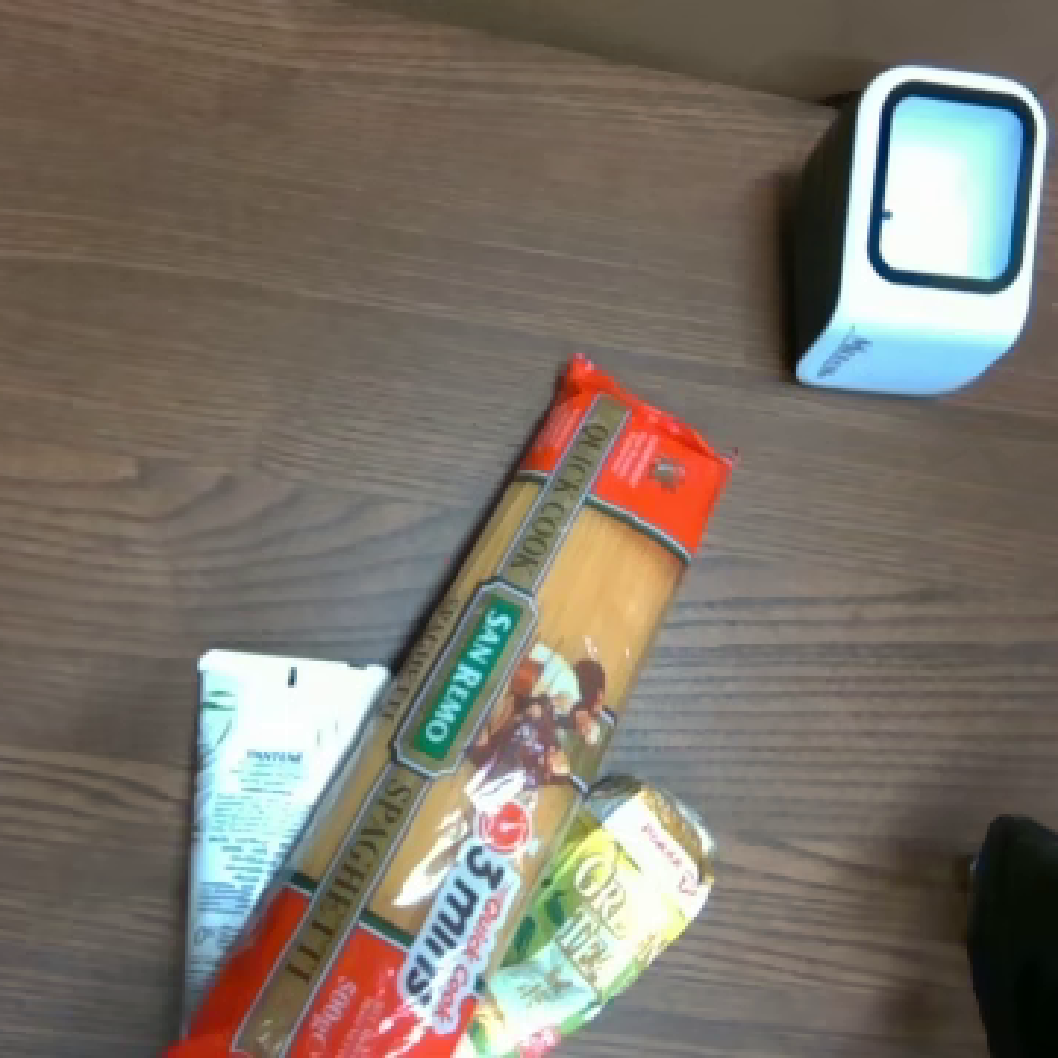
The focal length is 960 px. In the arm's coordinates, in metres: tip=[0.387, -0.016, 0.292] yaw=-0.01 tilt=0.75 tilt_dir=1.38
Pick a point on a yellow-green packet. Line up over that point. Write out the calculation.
Yellow-green packet: at (621, 891)
Going straight down, the gripper lands at: (336, 821)
Offset right in the picture: about 0.102 m
Offset up in the picture: about -0.025 m
Picture right, in the arm's axes = (cos(yaw), sin(yaw)) = (cos(-0.01), sin(-0.01)) = (1.000, -0.010)
Picture up, in the arm's axes = (-sin(yaw), cos(yaw)) = (0.010, 1.000)
Move = offset right * picture right + offset up * picture up = 0.102 * (1.000, -0.010) + (-0.025) * (0.010, 1.000) = (0.102, -0.026) m
Target = tip + move = (0.387, -0.016) + (0.102, -0.026) = (0.489, -0.042) m
Distance to move = sqrt(0.102^2 + (-0.026)^2) = 0.105 m
Lined up before the move (within 0.02 m)? 0.105 >= 0.02, so no
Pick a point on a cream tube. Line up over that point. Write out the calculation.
Cream tube: at (283, 703)
Going straight down, the gripper lands at: (336, 821)
Offset right in the picture: about -0.020 m
Offset up in the picture: about 0.043 m
Picture right, in the arm's axes = (cos(yaw), sin(yaw)) = (cos(-0.01), sin(-0.01)) = (1.000, -0.010)
Picture up, in the arm's axes = (-sin(yaw), cos(yaw)) = (0.010, 1.000)
Move = offset right * picture right + offset up * picture up = -0.020 * (1.000, -0.010) + 0.043 * (0.010, 1.000) = (-0.020, 0.043) m
Target = tip + move = (0.387, -0.016) + (-0.020, 0.043) = (0.367, 0.027) m
Distance to move = sqrt((-0.020)^2 + 0.043^2) = 0.047 m
Lined up before the move (within 0.02 m)? 0.047 >= 0.02, so no
